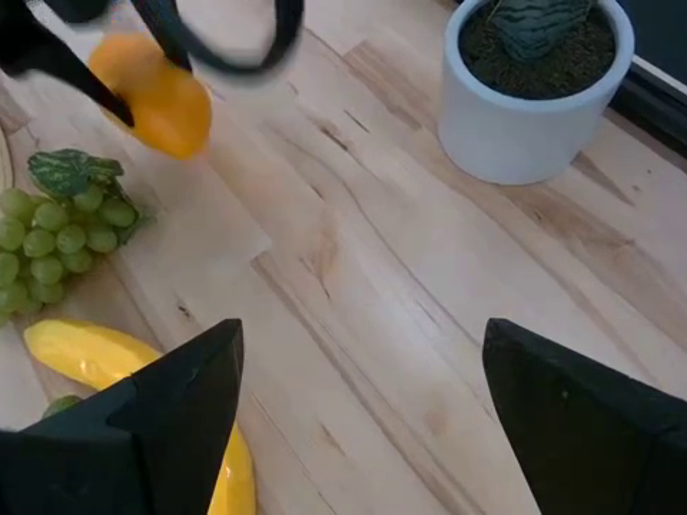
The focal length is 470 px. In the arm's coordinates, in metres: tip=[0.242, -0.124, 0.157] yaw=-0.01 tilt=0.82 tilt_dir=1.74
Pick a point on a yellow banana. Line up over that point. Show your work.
Yellow banana: at (96, 355)
Spot straight below the gripper: (397, 422)
Offset right in the image ~ -0.165 m
Offset up in the image ~ 0.034 m
Image right, in the arm's axes = (cos(yaw), sin(yaw)) = (cos(-0.01), sin(-0.01)) = (1.000, -0.010)
Image up, in the arm's axes = (-sin(yaw), cos(yaw)) = (0.010, 1.000)
Move = offset right * image right + offset up * image up = -0.165 * (1.000, -0.010) + 0.034 * (0.010, 1.000) = (-0.165, 0.036) m
Goal = tip + move = (0.242, -0.124) + (-0.165, 0.036) = (0.077, -0.088) m
Distance to move = sqrt((-0.165)**2 + 0.036**2) = 0.169 m
Lined up before the move (within 0.02 m)? 0.169 >= 0.02, so no
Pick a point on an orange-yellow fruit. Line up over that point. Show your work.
Orange-yellow fruit: at (161, 90)
Spot straight below the gripper: (397, 422)
Offset right in the image ~ -0.123 m
Offset up in the image ~ 0.177 m
Image right, in the arm's axes = (cos(yaw), sin(yaw)) = (cos(-0.01), sin(-0.01)) = (1.000, -0.010)
Image up, in the arm's axes = (-sin(yaw), cos(yaw)) = (0.010, 1.000)
Move = offset right * image right + offset up * image up = -0.123 * (1.000, -0.010) + 0.177 * (0.010, 1.000) = (-0.121, 0.178) m
Goal = tip + move = (0.242, -0.124) + (-0.121, 0.178) = (0.121, 0.054) m
Distance to move = sqrt((-0.121)**2 + 0.178**2) = 0.215 m
Lined up before the move (within 0.02 m)? 0.215 >= 0.02, so no
